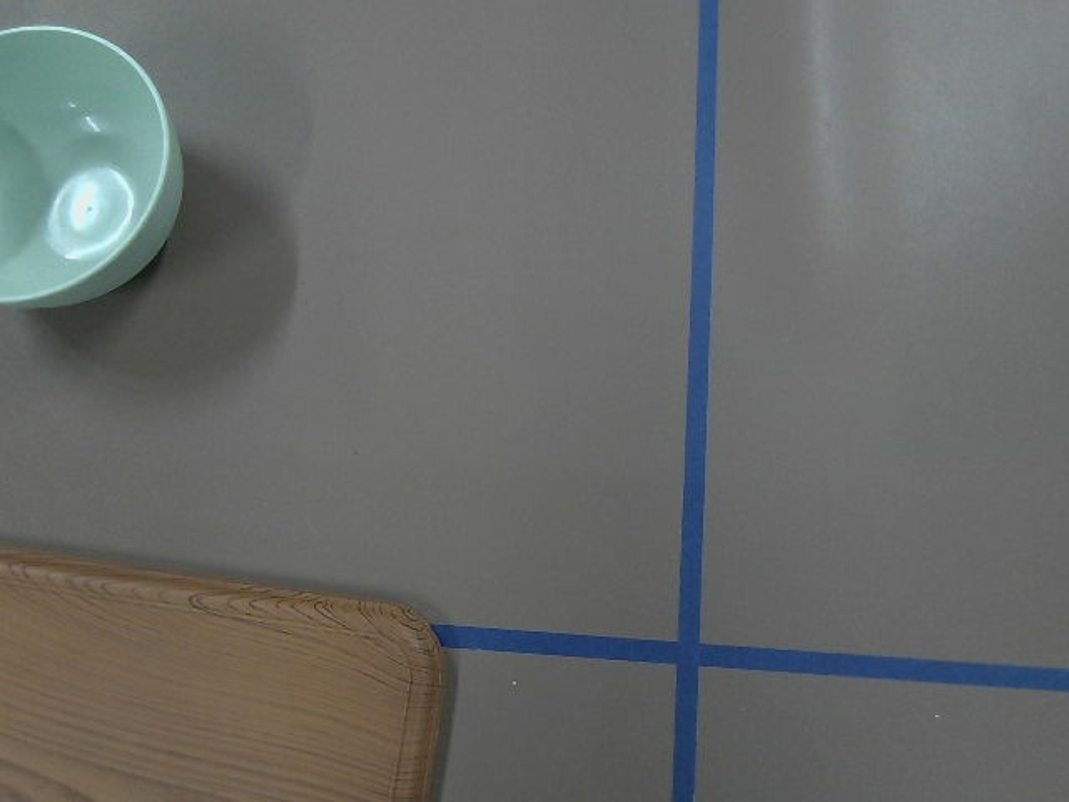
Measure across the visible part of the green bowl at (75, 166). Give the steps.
Actual span ≈ 12.2 cm
Opposite edges: (91, 34), (91, 299)
Span in pixels = 299 − 34 = 265 px
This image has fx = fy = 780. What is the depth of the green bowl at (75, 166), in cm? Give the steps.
Distance = focal length × actual span / span in pixels = 780 × 12.2 / 265 = 35.9 cm
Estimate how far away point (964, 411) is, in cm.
37.2
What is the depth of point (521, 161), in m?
0.402
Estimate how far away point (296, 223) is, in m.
0.398
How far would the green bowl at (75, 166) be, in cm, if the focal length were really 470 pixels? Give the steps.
Distance = focal length × actual span / span in pixels = 470 × 12.2 / 265 = 21.6 cm
